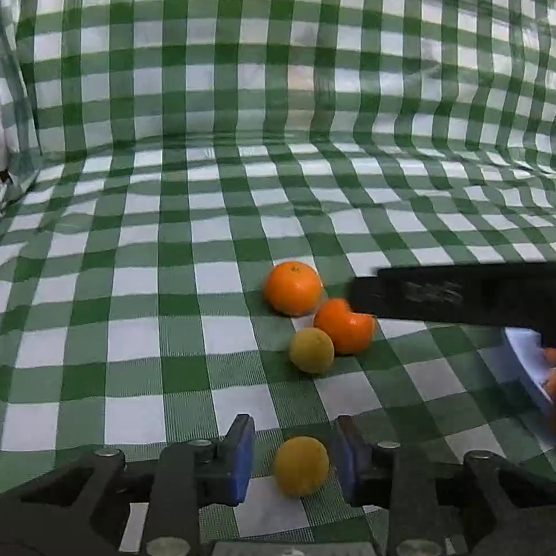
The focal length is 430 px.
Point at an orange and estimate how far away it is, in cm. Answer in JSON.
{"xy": [293, 287], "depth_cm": 28.1}
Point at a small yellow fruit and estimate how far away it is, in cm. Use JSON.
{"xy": [302, 463], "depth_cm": 18.5}
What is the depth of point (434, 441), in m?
0.225
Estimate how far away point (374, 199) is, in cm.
41.8
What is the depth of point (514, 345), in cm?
25.1
